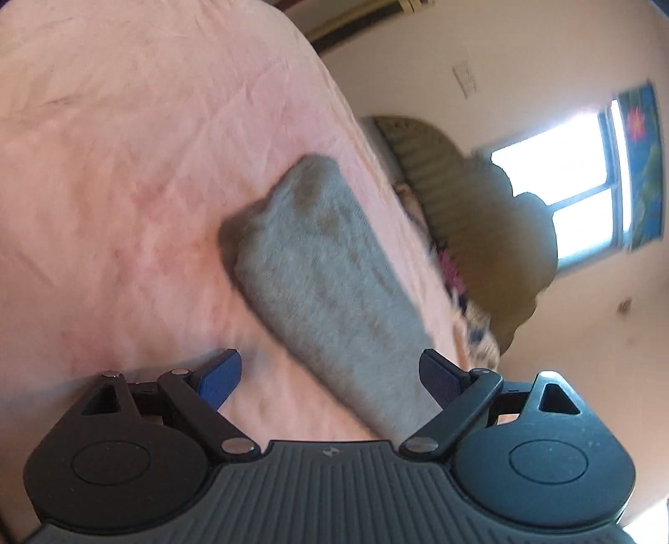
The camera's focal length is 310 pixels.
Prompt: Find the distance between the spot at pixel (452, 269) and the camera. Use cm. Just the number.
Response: 166.8

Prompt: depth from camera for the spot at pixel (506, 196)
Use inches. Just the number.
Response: 57.9

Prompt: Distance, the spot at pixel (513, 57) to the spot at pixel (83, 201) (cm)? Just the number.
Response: 172.3

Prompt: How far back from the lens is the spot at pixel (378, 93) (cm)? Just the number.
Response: 127.4

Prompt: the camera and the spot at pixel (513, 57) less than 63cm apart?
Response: No

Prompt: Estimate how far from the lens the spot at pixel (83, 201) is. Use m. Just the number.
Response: 0.091

